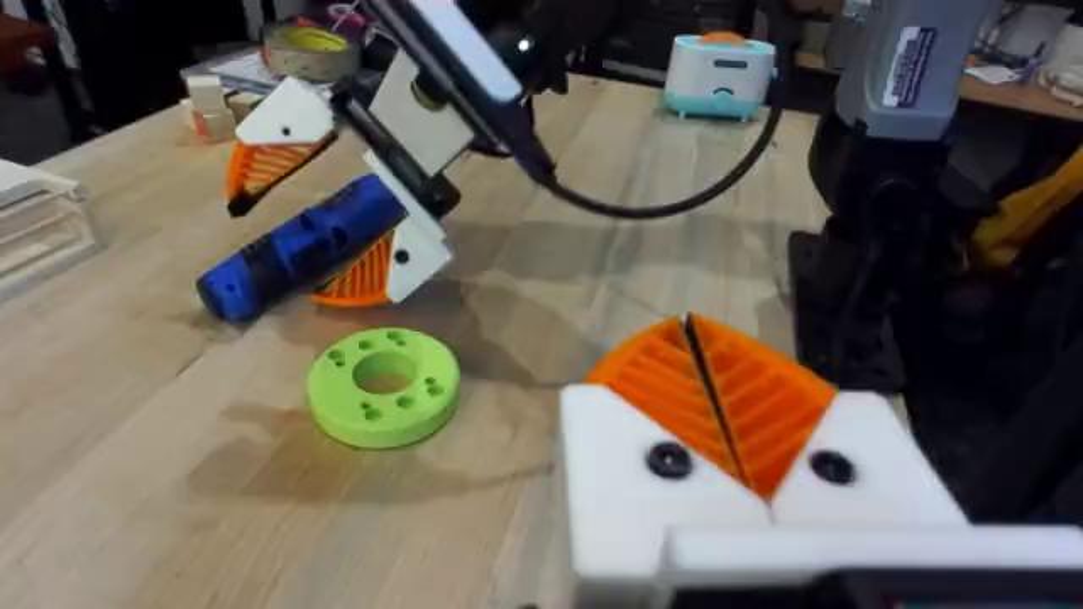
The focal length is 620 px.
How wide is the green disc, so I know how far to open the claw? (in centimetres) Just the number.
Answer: 8.6
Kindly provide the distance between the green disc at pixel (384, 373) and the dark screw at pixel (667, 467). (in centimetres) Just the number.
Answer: 30.0
